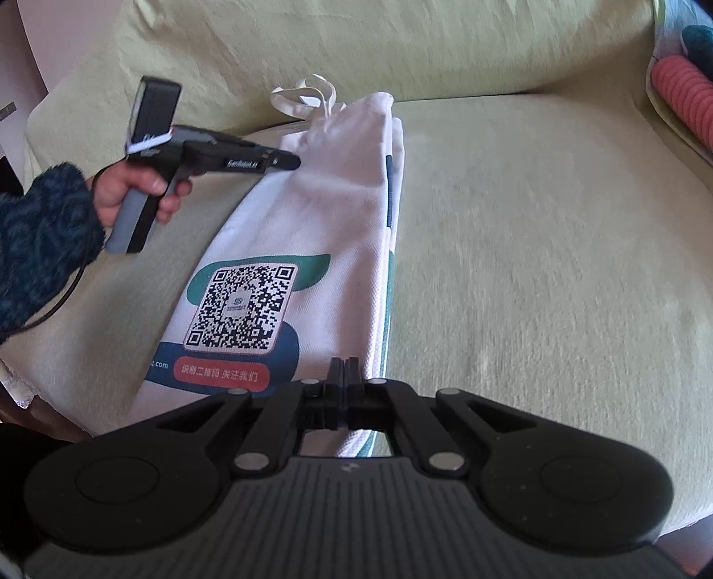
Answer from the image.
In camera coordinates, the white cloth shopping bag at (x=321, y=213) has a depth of 0.25 meters.
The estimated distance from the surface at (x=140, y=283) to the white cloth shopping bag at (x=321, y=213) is 0.20 meters.
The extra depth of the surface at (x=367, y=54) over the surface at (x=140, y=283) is 0.14 meters.
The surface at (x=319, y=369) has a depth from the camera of 0.16 meters.
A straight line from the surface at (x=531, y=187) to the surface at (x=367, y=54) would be 0.36 meters long.
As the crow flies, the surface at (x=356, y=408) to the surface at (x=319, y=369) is 0.07 meters.
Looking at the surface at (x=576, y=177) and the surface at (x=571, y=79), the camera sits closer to the surface at (x=576, y=177).
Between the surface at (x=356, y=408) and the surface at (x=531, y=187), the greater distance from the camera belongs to the surface at (x=531, y=187).
